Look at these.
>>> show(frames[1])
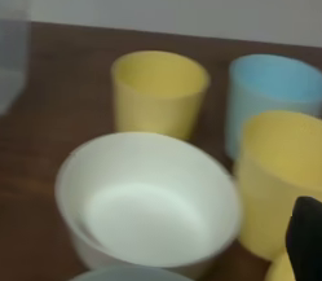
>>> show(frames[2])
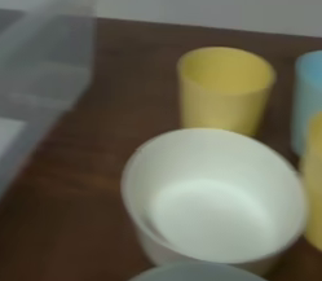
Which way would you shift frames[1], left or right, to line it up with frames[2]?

right

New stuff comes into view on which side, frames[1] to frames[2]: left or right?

left

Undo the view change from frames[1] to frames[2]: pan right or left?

right

